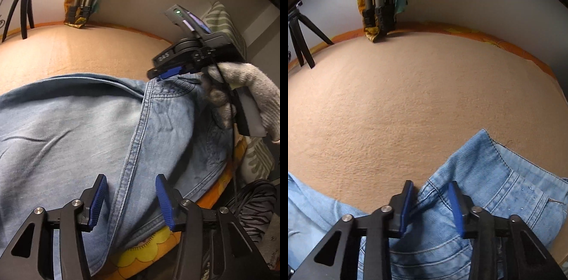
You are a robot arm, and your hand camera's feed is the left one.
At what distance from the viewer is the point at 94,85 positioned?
0.526 feet

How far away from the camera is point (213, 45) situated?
8.2 centimetres

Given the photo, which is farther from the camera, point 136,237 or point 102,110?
point 102,110

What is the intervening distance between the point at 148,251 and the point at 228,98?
194 millimetres

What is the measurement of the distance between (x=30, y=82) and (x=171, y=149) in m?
0.218

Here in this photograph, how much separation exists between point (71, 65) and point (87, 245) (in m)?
0.252

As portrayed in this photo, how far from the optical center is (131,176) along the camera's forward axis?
121 mm

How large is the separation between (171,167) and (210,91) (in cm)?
9.6

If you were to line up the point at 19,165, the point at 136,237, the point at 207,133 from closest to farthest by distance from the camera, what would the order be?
the point at 19,165 < the point at 136,237 < the point at 207,133

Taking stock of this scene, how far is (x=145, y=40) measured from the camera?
0.366m

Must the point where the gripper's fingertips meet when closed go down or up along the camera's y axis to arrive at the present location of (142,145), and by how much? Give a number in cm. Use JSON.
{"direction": "up", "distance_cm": 3.3}

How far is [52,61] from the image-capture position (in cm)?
16.6

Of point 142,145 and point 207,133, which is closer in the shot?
point 142,145

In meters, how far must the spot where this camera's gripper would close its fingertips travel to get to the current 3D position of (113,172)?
0.019

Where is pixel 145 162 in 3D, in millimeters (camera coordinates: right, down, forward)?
(6, 22, 129)

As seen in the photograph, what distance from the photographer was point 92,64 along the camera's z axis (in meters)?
0.197

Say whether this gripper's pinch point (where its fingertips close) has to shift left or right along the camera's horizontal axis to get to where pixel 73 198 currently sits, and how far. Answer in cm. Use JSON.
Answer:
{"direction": "left", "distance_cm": 5.3}

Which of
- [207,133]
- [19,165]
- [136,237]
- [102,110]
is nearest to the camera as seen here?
[19,165]

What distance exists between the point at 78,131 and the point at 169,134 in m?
0.099

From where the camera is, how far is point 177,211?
0.229 ft

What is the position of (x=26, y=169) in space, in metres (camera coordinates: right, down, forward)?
(-0.104, 0.026, 0.087)

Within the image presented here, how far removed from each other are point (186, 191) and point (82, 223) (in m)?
0.141

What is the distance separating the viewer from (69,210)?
0.063 m

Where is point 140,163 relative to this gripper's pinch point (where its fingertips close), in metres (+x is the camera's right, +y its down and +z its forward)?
(0.008, -0.015, -0.003)

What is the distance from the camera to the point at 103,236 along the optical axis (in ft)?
0.314

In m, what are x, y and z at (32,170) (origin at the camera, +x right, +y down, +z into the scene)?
(-0.099, 0.028, 0.090)
